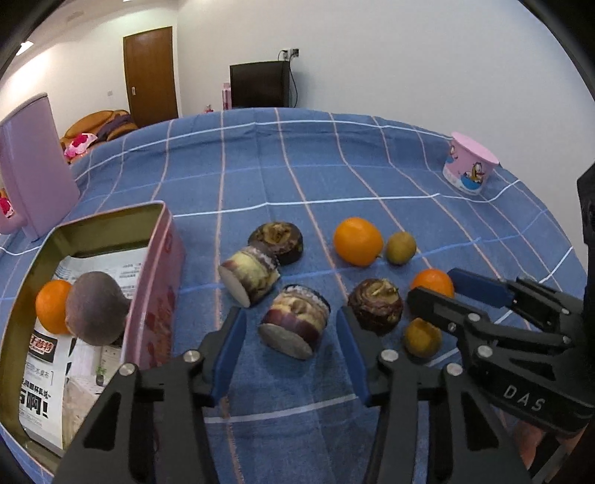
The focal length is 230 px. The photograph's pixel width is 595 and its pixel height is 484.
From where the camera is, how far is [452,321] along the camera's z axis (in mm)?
91

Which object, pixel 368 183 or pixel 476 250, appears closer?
pixel 476 250

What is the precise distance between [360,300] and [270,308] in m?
0.055

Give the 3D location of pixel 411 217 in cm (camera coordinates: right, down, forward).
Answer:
(13.4, -4.2, 22.6)

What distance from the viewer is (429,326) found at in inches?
4.54

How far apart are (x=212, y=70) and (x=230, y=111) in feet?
8.799

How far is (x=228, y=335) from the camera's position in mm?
91

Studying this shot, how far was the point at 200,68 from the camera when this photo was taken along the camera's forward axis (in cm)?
208.7

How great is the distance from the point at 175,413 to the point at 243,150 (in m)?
0.320

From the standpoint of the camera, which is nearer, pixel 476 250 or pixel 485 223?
pixel 476 250

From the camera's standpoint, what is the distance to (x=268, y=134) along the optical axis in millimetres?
307

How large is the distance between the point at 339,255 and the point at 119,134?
3.308 m

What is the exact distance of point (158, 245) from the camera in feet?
0.412

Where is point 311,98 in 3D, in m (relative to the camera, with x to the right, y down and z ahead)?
(0.136, -1.051, 1.268)

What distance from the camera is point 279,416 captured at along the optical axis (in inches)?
3.84

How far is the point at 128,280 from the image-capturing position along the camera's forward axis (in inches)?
5.97

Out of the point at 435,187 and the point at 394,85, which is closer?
the point at 435,187
